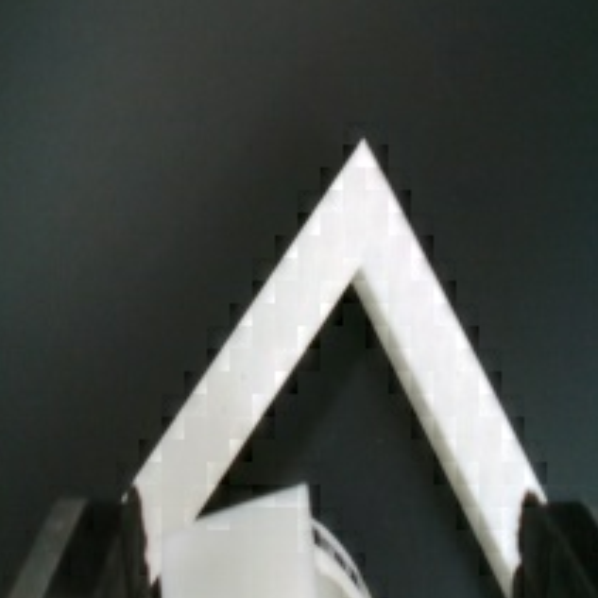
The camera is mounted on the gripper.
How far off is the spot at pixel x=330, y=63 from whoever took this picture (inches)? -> about 8.0 inches
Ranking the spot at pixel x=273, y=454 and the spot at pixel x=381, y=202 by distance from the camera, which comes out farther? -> the spot at pixel x=273, y=454
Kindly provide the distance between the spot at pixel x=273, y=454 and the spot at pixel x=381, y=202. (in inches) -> about 3.0 inches
